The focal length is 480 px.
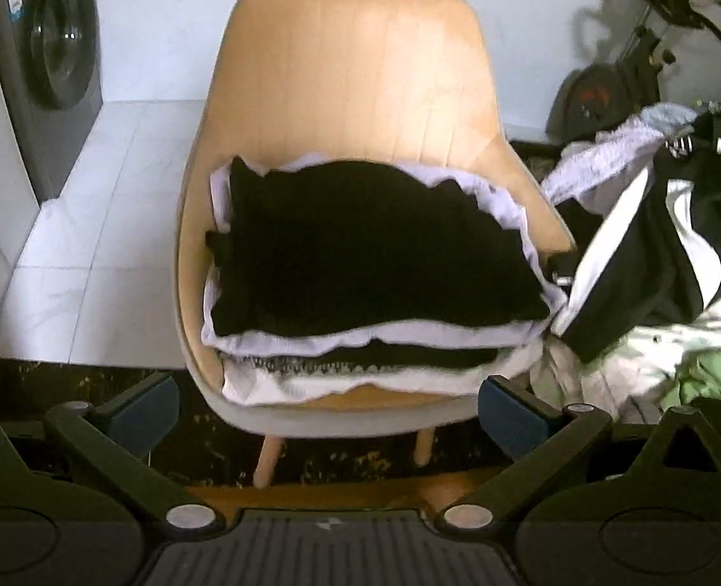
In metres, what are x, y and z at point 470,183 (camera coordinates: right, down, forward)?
(0.154, -0.150, 0.639)

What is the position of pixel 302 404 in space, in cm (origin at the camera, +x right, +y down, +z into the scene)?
(-6.3, 12.3, 51.5)

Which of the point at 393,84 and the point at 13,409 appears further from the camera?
the point at 13,409

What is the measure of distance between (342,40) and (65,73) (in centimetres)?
98.9

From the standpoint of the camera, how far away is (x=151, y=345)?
37.21 inches

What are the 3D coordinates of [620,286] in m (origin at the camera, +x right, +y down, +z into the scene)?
(0.297, -0.003, 0.487)

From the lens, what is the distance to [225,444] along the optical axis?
827 mm

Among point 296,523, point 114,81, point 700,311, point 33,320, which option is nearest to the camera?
point 296,523

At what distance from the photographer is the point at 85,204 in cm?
113.7

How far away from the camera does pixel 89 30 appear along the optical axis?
1.139 meters

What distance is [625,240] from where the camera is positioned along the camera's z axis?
0.515m

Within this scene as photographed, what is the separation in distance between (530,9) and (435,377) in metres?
1.493

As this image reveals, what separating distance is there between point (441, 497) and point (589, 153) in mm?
654

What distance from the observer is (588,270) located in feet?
1.641

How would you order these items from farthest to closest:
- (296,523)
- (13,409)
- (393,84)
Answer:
1. (13,409)
2. (393,84)
3. (296,523)

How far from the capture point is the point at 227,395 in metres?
0.481

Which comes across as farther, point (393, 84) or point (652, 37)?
point (652, 37)

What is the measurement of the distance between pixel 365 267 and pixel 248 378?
6.61 inches

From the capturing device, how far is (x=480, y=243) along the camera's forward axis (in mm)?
542

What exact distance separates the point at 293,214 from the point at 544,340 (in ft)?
1.056

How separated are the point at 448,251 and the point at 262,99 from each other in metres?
0.321

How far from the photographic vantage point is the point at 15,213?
3.150 feet

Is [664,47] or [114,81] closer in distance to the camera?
[664,47]
